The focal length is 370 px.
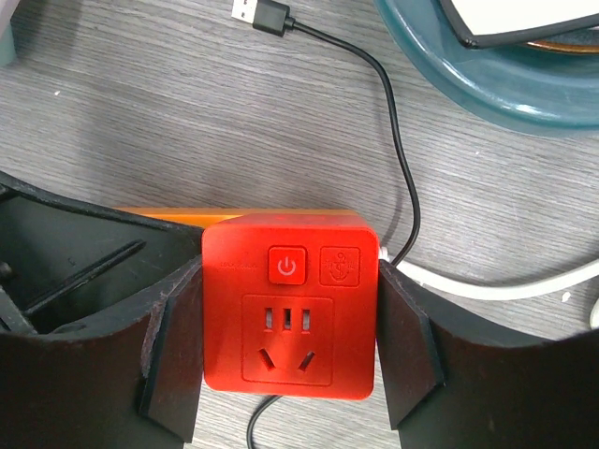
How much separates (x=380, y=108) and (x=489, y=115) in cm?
8.2

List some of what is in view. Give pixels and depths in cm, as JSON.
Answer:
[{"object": "red cube plug", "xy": [288, 309], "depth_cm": 12.0}]

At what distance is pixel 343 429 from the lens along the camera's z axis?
0.226m

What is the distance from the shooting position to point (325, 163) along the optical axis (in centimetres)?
20.5

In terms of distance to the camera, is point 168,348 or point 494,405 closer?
point 494,405

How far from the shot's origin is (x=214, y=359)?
0.120 metres

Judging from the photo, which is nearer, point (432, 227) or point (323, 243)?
point (323, 243)

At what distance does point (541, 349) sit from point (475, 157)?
17.6 centimetres

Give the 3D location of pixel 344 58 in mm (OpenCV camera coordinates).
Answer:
(24, -89, 196)

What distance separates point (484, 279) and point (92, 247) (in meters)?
0.197

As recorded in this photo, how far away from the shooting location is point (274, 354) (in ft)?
0.388

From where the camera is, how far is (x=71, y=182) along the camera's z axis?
0.218 meters

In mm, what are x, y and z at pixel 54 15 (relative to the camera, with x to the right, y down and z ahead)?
(-139, -118, 205)

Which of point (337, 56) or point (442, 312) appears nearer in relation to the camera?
point (442, 312)

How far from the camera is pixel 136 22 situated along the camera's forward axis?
202mm

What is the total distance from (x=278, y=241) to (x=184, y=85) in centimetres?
13.3

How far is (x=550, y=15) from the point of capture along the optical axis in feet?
0.351

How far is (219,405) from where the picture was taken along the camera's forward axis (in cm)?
23.0
